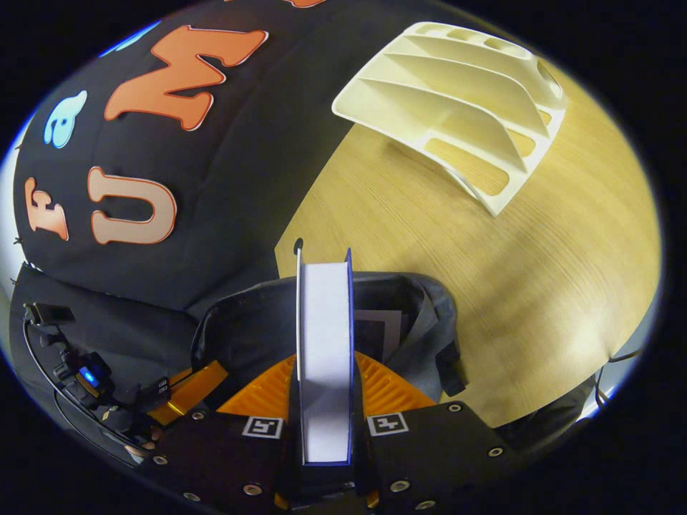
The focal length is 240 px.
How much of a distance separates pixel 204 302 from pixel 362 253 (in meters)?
0.81

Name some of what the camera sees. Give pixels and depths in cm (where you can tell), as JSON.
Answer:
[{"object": "book", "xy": [325, 336], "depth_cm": 13.1}, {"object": "empty bookshelf", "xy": [465, 107]}]

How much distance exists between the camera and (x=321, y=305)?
0.458ft

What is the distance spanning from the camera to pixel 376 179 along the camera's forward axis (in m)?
0.46

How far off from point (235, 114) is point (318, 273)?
523 mm

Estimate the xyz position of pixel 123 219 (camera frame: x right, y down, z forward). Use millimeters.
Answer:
(-634, -137, 431)

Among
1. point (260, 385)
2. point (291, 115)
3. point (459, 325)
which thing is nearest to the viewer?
point (260, 385)

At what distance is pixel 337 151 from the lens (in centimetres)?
61.1

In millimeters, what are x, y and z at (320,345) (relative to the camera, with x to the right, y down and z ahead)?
(-12, 60, 128)

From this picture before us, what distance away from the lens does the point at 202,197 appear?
1.756 feet

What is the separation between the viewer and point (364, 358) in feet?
0.43

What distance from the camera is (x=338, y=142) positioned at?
0.60 m

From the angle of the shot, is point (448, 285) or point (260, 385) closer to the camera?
point (260, 385)

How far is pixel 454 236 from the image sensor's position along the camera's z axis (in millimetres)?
303

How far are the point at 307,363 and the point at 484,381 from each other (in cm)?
24.7

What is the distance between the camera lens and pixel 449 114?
30.1cm

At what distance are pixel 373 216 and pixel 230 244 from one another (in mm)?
525

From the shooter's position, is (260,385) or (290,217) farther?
(290,217)
